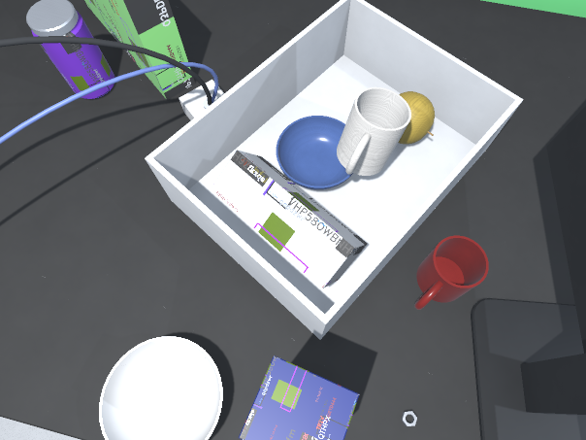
Question: How far off is the bowl at column 311, row 152 from whoever took this picture? Roughly is fine.
Answer: 0.66 metres

Question: Looking at this photo, what's the depth of the box at column 298, row 411? Roughly is fine.
Answer: 0.32 metres

Question: Taking depth into account, what's the distance between the bowl at column 311, row 152 and the box at column 298, row 411? Roughly is fine.
Answer: 0.42 metres

